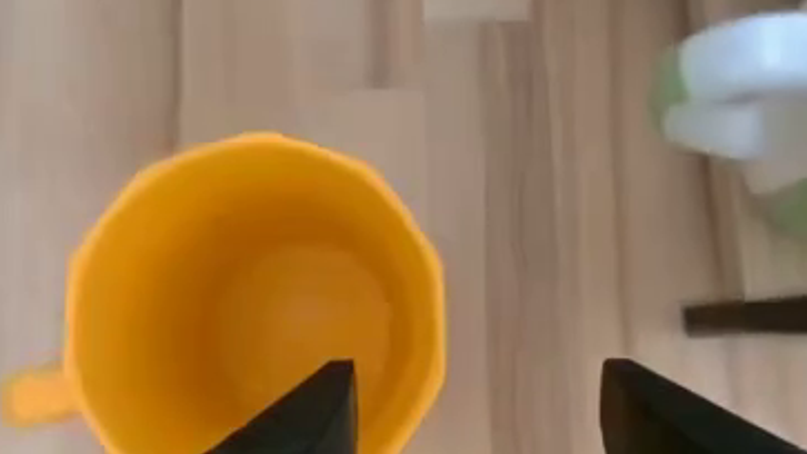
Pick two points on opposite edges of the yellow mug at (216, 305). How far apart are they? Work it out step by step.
Actual size ≈ 8.8 cm
Edges: (84, 245), (429, 403)
Size in pixels = √((429 - 84)² + (403 - 245)²) = 379 px
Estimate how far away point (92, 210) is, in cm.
26.8
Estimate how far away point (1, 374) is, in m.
0.260
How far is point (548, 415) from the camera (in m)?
0.261
